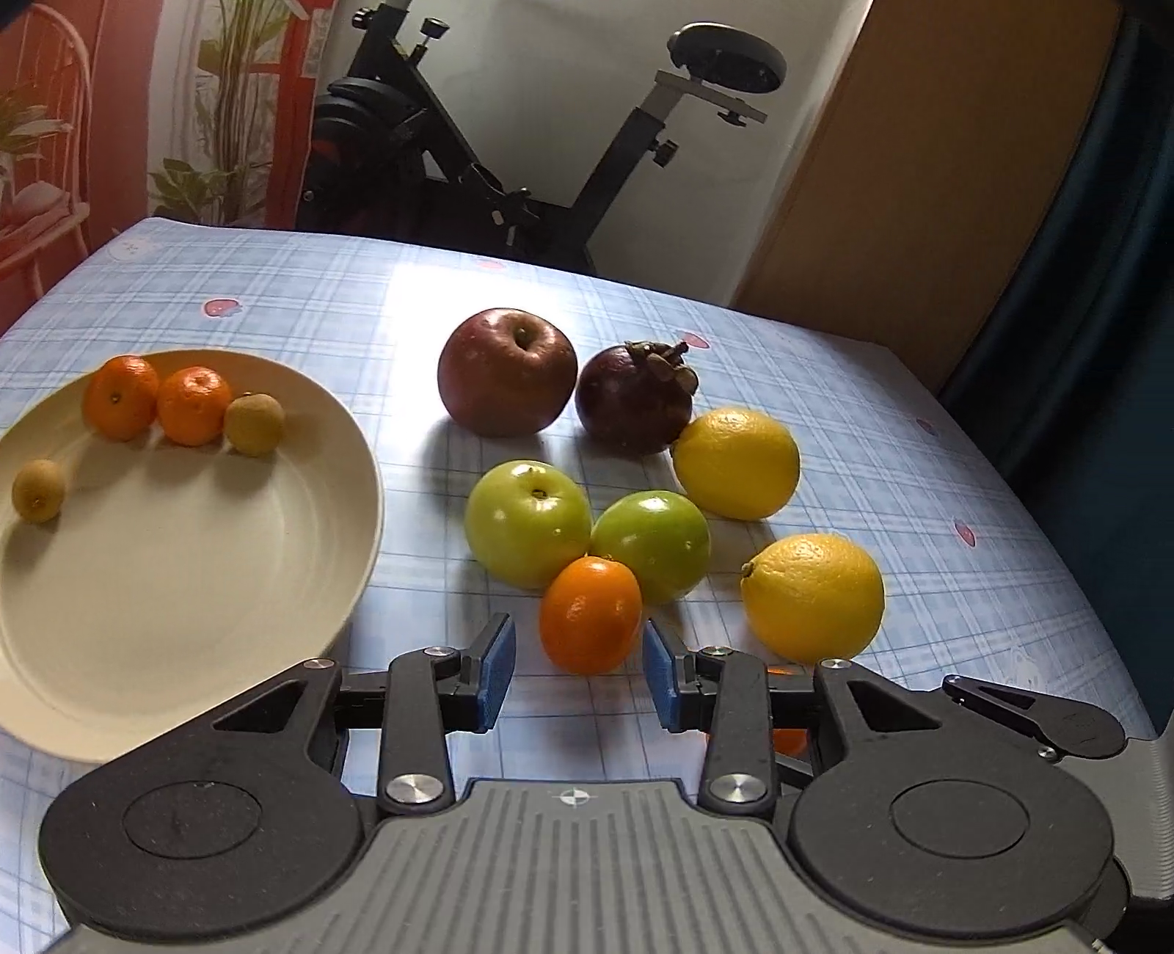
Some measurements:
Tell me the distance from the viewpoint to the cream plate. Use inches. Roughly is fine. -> Approx. 6 inches.
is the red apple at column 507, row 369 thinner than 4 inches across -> Yes.
